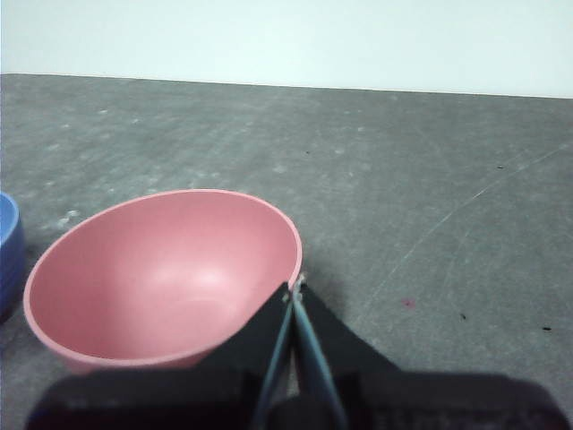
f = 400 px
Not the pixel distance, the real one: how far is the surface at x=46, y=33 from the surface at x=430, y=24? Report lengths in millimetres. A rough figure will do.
Approx. 739 mm
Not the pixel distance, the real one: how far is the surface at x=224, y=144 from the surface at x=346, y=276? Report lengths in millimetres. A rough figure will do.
Approx. 294 mm
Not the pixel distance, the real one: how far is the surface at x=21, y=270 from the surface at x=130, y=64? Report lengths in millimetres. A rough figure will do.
Approx. 644 mm
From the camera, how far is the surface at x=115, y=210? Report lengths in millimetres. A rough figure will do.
Approx. 263 mm
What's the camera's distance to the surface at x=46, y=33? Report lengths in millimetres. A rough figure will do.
Approx. 814 mm
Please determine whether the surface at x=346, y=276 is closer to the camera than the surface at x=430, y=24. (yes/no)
Yes
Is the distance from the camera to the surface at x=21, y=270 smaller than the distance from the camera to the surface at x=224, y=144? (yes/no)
Yes
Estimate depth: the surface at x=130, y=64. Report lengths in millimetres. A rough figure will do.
Approx. 810 mm
